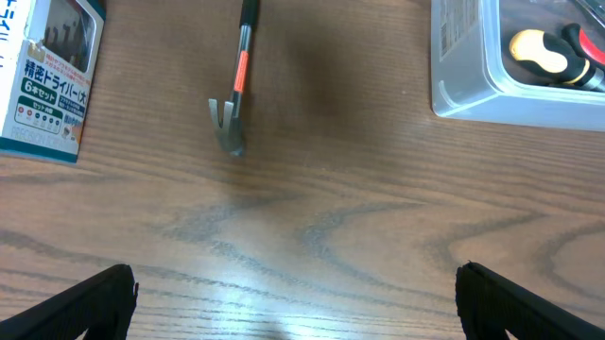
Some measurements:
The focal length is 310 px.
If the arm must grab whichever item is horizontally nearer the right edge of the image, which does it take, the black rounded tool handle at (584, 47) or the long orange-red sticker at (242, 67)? the black rounded tool handle
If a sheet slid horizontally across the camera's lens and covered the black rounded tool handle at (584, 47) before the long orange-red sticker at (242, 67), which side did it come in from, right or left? right
